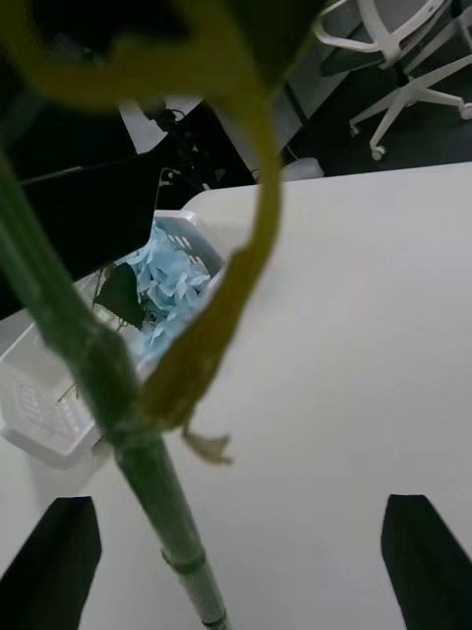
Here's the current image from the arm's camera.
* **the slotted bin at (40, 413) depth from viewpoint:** 21.6 in.
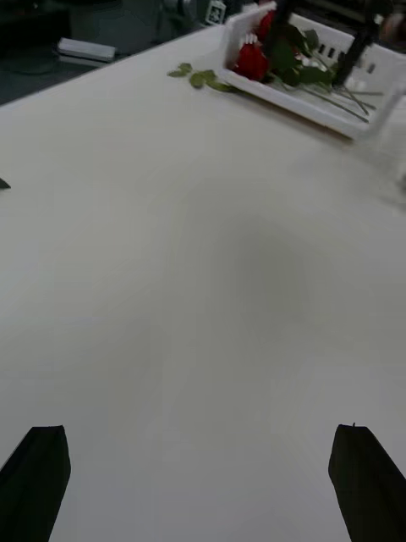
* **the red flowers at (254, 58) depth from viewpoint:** 26.0 in.
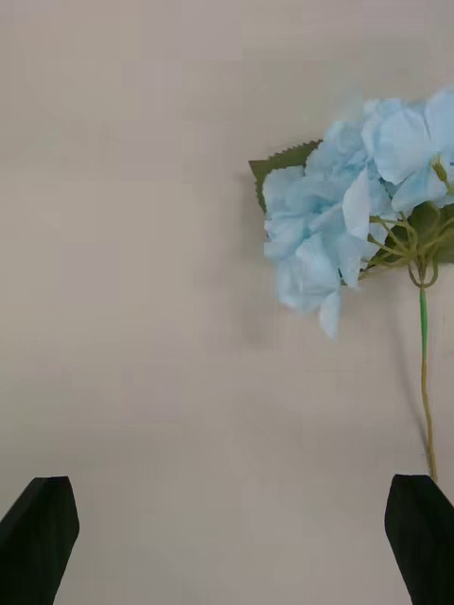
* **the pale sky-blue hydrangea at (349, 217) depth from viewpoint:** 6.8 in.
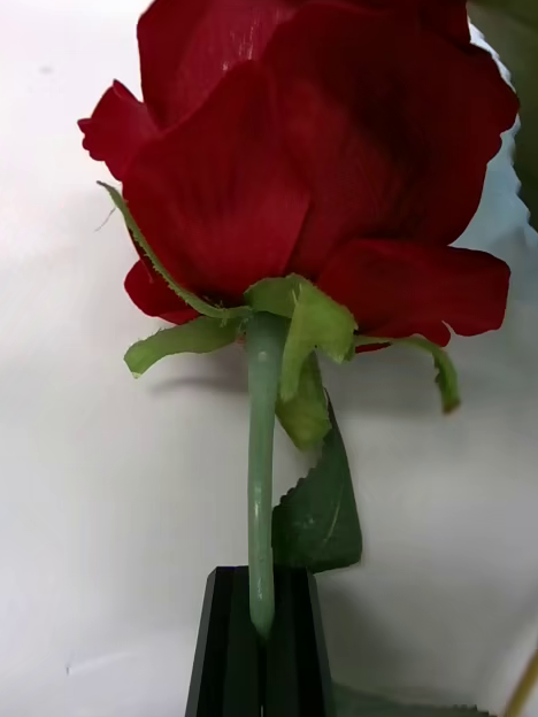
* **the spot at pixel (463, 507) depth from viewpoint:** 5.1 in.
